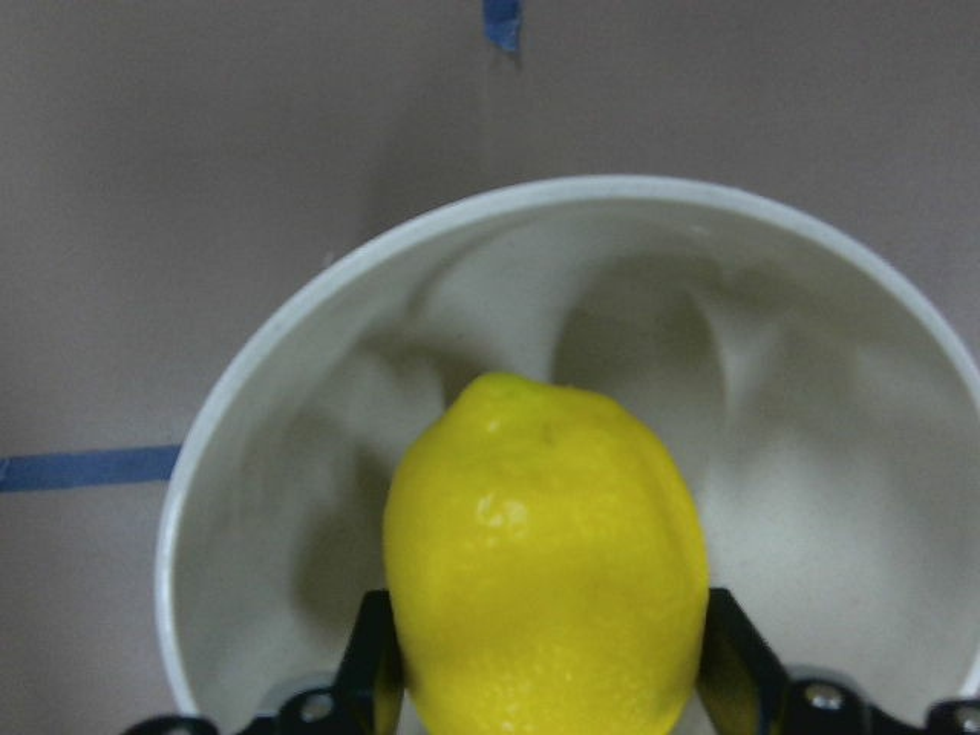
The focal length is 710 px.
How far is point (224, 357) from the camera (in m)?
0.182
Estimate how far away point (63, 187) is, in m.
0.168
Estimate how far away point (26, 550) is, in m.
0.194
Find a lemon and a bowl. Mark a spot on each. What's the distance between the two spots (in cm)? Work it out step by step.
Lemon: pixel (545, 558), depth ~ 12.1 cm
Bowl: pixel (807, 391), depth ~ 15.9 cm
Gap in the image plane ~ 6.7 cm
Depth gap = 15.9 - 12.1 = 3.8 cm
Distance = sqrt(gap in the image plane**2 + depth gap**2) = sqrt(6.7**2 + 3.8**2) = 7.7 cm
